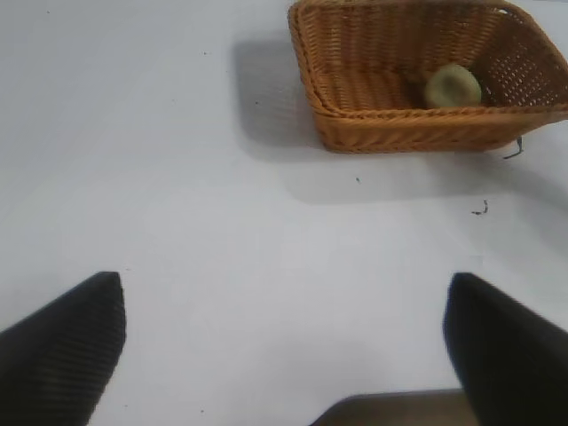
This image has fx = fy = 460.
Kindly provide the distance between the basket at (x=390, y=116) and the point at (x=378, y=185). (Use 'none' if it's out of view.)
7.4 cm
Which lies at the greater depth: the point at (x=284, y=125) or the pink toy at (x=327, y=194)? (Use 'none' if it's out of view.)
none
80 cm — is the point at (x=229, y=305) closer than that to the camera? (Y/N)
Y
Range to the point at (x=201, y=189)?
40.1 cm
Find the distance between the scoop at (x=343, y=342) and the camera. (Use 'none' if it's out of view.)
none
